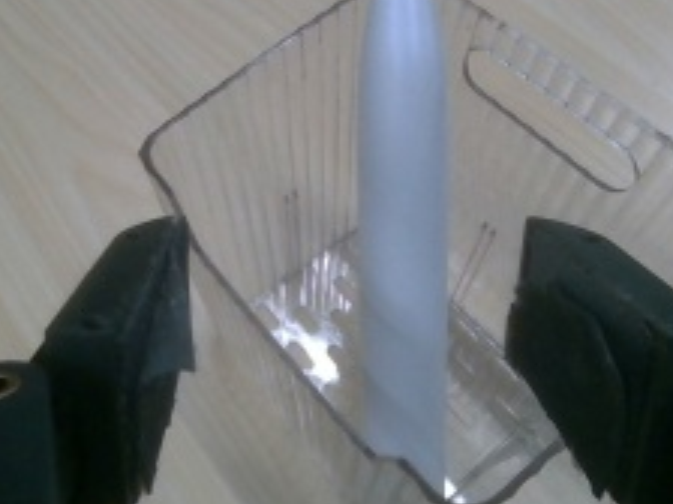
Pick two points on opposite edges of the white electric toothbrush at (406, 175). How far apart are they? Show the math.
True size ≈ 2.2 cm
Edge pixels: (359, 175), (446, 175)
Size in the image = 446 - 359 = 87 px
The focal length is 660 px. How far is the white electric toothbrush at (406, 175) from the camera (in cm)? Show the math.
Distance from the camera = focal length · true size / size in the image = 660 · 2.2 / 87 = 16.7 cm
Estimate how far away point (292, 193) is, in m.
0.22
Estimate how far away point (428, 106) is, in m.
0.16
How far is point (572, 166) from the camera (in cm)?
16.8
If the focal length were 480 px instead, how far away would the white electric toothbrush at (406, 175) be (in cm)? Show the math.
Distance from the camera = focal length · true size / size in the image = 480 · 2.2 / 87 = 12.1 cm
